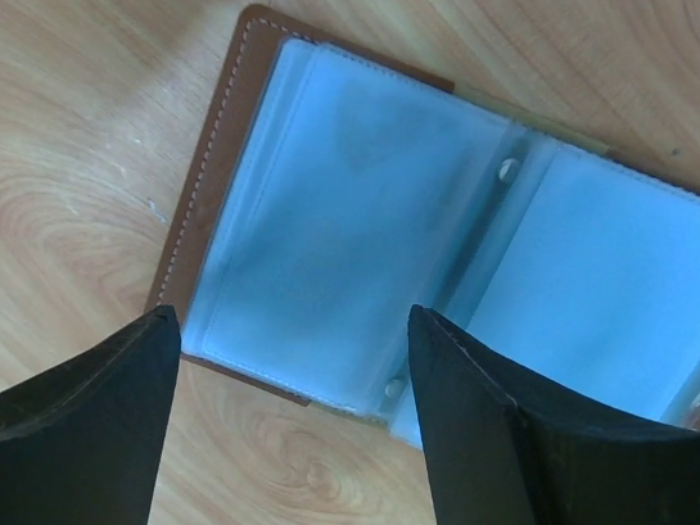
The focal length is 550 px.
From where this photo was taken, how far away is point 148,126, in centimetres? 15.0 centimetres
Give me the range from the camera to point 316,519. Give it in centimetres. 19.3 centimetres
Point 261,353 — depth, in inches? 6.3 inches
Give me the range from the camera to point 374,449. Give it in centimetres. 18.4 centimetres
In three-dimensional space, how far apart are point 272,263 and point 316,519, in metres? 0.099 metres
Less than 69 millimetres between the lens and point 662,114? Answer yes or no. no
